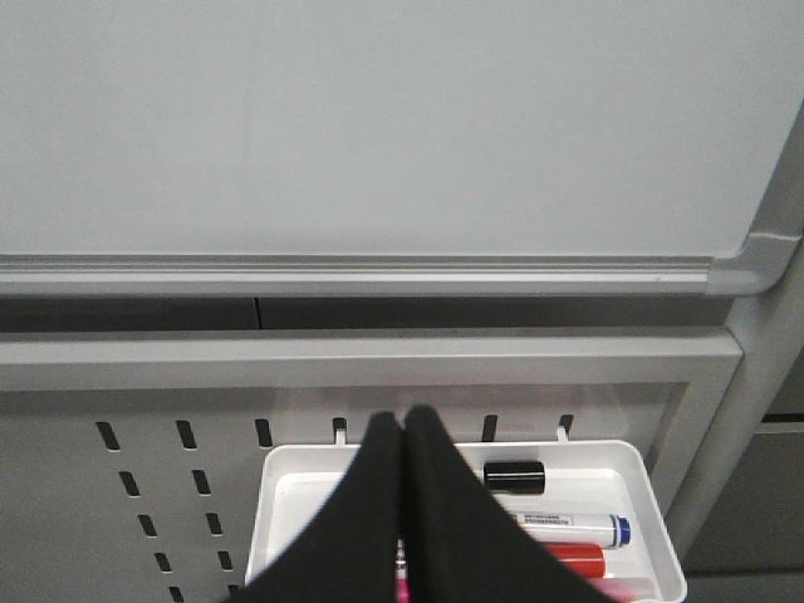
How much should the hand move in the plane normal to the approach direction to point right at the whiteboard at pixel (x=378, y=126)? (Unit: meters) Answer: It's 0.009 meters left and 0.047 meters up in the gripper's frame.
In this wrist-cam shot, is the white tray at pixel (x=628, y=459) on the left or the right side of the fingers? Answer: That's right.
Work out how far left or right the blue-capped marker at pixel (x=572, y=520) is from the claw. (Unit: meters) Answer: I'd say 0.083 meters right.
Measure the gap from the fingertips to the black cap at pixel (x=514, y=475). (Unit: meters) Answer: About 0.229 meters straight-line.
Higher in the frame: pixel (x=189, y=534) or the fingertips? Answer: In the frame, the fingertips appear higher than pixel (x=189, y=534).
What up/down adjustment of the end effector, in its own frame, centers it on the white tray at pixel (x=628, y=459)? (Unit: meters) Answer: For the arm to point straight at the white tray at pixel (x=628, y=459), its up/down shift in the gripper's own frame is 0.130 meters down.
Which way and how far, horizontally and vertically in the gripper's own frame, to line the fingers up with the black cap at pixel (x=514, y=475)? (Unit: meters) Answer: Aligning the claw with the black cap at pixel (x=514, y=475) in the gripper frame takes 0.059 meters right and 0.138 meters down.
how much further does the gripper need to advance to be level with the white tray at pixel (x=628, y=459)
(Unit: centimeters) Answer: 17.6 centimeters ahead.
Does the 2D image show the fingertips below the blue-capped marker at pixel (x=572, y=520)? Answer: No.
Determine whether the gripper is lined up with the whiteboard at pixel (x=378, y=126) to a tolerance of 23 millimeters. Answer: no
